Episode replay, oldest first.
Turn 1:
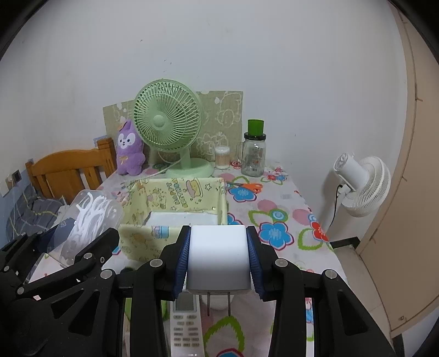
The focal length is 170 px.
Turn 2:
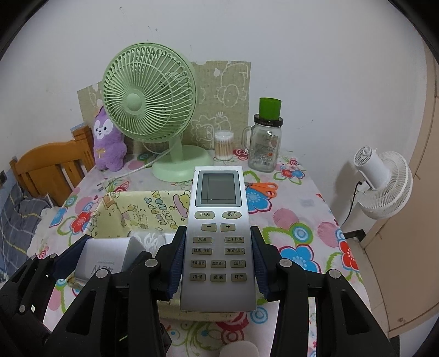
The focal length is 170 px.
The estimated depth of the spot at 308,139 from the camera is 52.7 cm.
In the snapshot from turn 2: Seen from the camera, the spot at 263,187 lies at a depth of 38.7 cm.
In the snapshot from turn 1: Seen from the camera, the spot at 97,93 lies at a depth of 51.8 cm.
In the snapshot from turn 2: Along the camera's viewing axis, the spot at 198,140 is 53.5 cm out.
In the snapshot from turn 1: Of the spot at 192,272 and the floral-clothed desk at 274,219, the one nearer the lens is the spot at 192,272.
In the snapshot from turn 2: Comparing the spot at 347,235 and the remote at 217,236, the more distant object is the spot at 347,235.
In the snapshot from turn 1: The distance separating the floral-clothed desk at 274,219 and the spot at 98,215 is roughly 35.9 cm.
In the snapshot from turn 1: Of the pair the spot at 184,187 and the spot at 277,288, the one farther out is the spot at 184,187.
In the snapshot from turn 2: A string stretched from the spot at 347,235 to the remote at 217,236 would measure 138.0 cm.
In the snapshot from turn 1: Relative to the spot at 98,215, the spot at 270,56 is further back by 34.5 cm.
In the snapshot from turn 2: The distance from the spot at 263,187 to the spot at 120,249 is 33.8 cm.
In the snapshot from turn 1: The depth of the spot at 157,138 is 44.2 cm.
